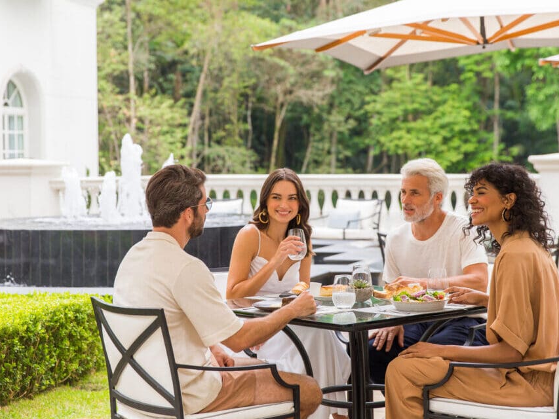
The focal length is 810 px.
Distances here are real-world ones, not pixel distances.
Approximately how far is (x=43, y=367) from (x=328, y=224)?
6.70 m

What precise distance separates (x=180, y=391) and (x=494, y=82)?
91.9ft

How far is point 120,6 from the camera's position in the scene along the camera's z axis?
28.6 metres

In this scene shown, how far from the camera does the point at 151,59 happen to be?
92.0ft

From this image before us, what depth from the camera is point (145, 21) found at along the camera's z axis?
2786cm

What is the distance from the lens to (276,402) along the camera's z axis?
326 centimetres

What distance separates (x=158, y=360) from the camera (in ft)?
9.97

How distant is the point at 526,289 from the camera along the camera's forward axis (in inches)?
121

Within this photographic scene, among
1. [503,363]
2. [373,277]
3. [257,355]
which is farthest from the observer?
[373,277]

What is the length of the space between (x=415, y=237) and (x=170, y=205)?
1797 mm

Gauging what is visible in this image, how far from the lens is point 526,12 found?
4869 millimetres

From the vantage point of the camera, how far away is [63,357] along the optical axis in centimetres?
538

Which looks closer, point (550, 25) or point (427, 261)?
point (427, 261)

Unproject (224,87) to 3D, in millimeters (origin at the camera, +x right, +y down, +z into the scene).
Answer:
(-1898, -4219, 28184)

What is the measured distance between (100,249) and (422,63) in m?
23.0

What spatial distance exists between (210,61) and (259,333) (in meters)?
26.2

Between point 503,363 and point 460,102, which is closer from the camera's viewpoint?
point 503,363

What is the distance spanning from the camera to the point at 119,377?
3.23 metres

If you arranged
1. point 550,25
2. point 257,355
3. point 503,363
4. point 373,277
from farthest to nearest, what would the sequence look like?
1. point 373,277
2. point 550,25
3. point 257,355
4. point 503,363

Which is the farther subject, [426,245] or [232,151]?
[232,151]

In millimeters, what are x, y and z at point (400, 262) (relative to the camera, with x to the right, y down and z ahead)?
(673, 297, 4507)

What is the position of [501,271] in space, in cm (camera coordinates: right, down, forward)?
(86, 24, 312)

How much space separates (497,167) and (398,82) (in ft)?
86.9
